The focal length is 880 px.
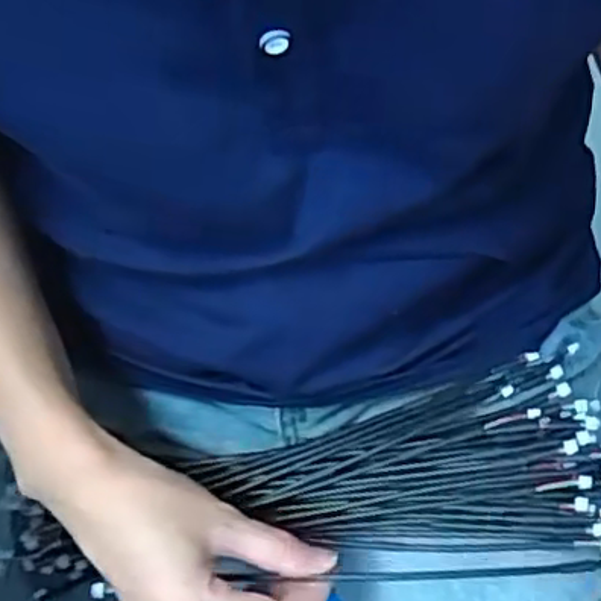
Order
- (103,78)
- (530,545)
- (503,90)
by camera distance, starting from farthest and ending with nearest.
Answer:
1. (530,545)
2. (503,90)
3. (103,78)

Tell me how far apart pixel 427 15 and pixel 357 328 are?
15.3 cm

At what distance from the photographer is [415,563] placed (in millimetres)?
415

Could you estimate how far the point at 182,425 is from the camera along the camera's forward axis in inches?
18.50

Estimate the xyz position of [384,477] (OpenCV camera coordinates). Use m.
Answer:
(0.042, 0.086, 0.429)

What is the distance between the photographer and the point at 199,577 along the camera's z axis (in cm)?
36.2

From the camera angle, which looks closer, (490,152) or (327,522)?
(490,152)

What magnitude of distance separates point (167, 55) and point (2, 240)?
160mm

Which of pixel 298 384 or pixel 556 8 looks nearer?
pixel 556 8

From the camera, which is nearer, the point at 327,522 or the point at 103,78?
the point at 103,78

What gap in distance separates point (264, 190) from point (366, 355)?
0.11m

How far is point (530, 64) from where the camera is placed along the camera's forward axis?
0.35m

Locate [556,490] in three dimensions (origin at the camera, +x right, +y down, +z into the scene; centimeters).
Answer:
(12.2, 9.1, 41.1)

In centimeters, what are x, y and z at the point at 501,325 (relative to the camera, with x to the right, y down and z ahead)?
(10.6, 1.3, 45.4)

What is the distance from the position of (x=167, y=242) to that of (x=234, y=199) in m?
0.04

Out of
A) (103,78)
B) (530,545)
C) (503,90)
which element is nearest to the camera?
(103,78)

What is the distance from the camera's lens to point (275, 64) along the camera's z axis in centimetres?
31.7

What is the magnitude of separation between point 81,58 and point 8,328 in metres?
0.15

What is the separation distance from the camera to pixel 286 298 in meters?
0.39

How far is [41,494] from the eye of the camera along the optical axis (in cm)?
38.4

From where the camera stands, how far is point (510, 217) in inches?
16.55

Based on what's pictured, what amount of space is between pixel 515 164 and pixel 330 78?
112mm

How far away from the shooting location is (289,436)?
47.8 centimetres
